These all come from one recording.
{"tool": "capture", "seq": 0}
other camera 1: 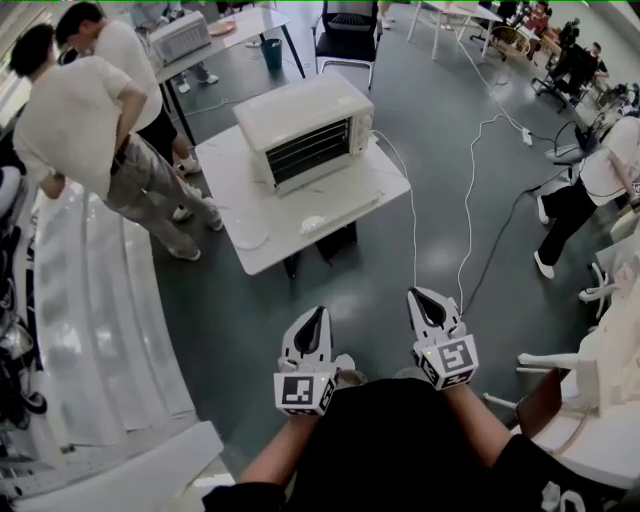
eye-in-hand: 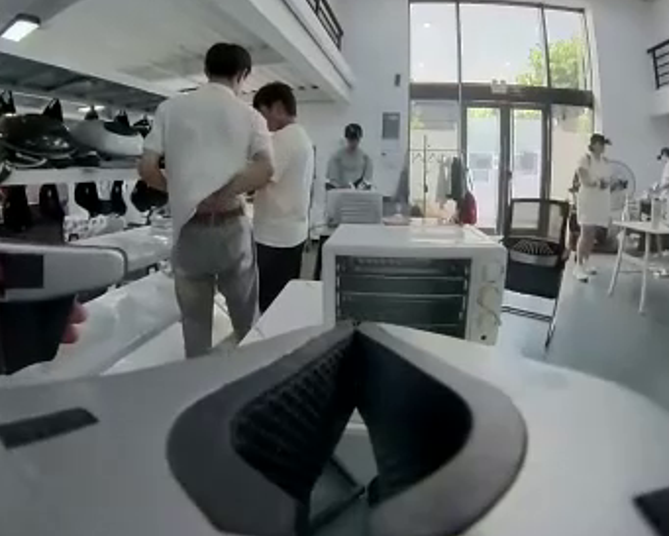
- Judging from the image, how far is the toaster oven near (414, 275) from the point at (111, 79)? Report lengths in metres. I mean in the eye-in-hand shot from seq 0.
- approximately 1.47 meters
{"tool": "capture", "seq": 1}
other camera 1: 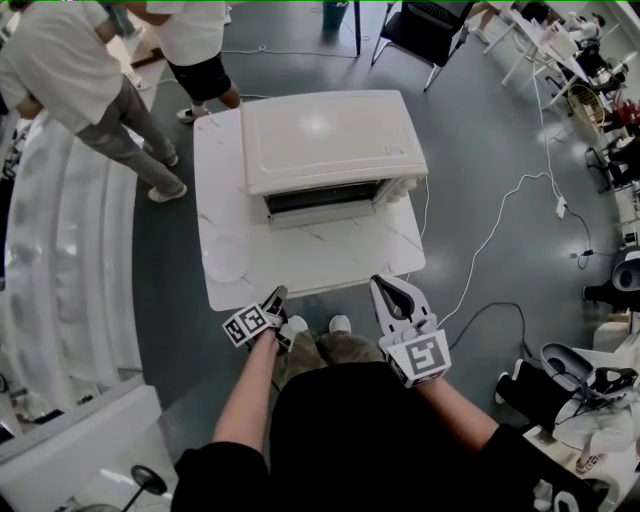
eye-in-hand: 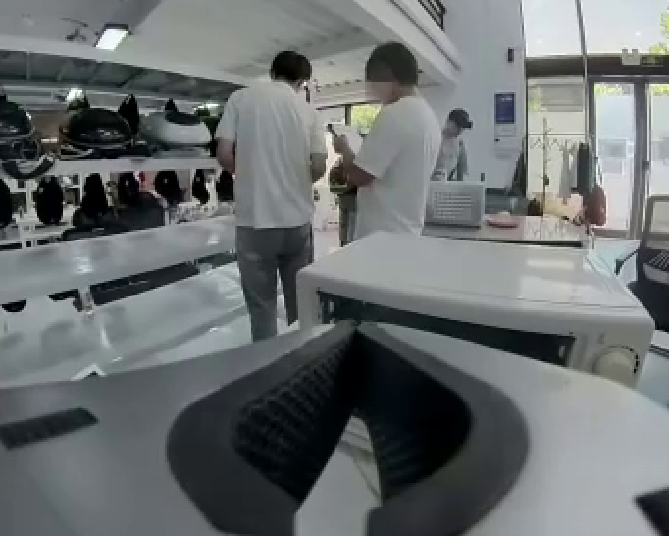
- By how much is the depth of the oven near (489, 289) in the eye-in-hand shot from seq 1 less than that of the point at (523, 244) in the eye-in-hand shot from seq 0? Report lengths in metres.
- 1.81 meters
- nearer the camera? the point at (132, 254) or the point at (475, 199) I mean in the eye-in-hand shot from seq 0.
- the point at (132, 254)
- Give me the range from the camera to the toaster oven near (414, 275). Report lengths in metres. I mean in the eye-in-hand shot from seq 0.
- approximately 0.70 meters
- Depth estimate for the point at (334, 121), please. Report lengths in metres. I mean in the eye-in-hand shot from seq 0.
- approximately 4.67 meters
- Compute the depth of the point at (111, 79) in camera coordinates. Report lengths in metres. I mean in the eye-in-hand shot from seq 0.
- approximately 0.98 meters
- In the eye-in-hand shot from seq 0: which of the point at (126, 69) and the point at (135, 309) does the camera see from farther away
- the point at (126, 69)
